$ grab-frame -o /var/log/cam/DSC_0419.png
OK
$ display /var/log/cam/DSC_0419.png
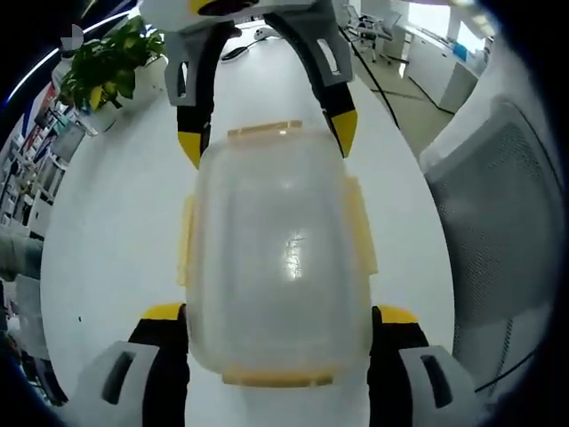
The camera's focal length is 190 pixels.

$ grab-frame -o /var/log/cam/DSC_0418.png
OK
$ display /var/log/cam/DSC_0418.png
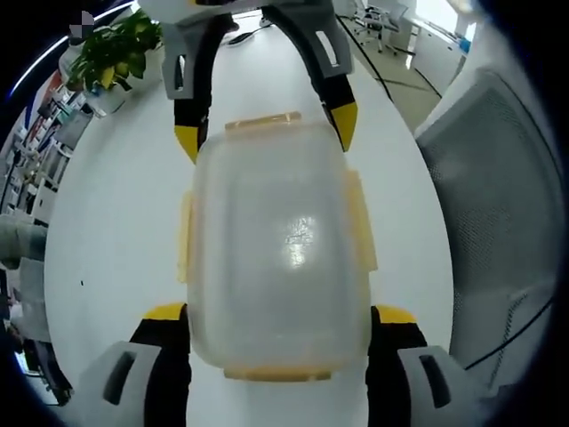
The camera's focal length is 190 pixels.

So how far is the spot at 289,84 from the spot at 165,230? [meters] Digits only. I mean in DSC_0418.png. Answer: 0.291
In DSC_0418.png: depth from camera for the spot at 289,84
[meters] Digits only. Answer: 0.255
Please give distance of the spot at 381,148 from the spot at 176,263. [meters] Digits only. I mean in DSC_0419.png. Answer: 0.284
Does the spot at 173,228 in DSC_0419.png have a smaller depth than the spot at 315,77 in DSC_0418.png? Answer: No.
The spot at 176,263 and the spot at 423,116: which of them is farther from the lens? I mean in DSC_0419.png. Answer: spot at 423,116
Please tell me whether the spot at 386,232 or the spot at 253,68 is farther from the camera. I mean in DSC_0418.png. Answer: spot at 253,68
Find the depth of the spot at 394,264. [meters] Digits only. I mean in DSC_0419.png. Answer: 0.156
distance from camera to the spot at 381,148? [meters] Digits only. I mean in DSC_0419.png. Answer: 0.206
